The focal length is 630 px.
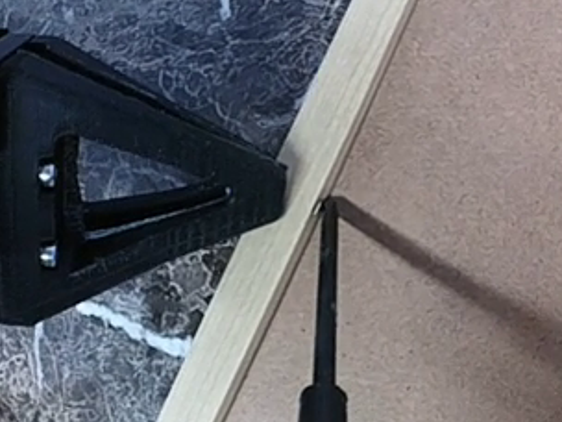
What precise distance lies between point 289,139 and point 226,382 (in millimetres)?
77

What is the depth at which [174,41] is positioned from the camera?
24.8cm

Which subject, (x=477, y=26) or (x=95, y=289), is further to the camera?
(x=477, y=26)

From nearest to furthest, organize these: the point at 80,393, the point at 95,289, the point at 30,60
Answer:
the point at 30,60 < the point at 95,289 < the point at 80,393

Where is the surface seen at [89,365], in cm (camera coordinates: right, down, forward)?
(-7.3, 5.9, 22.9)

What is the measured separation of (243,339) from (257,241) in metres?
0.03

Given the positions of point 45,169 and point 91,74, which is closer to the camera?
point 45,169

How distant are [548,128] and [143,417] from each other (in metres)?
0.16

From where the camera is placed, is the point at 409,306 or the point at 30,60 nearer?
the point at 30,60

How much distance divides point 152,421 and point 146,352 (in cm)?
2.4

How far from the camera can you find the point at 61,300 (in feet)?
0.51

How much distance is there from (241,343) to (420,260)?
60mm

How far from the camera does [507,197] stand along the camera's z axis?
16.2 centimetres

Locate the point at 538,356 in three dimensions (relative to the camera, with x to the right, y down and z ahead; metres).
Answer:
(0.065, 0.037, 0.148)

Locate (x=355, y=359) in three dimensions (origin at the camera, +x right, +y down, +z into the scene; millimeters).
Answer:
(21, 41, 171)

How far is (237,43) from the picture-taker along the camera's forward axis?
0.760 feet

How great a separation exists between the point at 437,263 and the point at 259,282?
0.05m

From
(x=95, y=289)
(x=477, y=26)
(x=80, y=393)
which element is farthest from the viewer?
(x=80, y=393)

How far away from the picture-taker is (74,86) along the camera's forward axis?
0.453ft

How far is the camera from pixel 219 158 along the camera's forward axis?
0.16m

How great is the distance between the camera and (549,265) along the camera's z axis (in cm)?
15.2

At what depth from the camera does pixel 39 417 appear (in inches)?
9.31

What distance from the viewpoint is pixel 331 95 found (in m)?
0.20
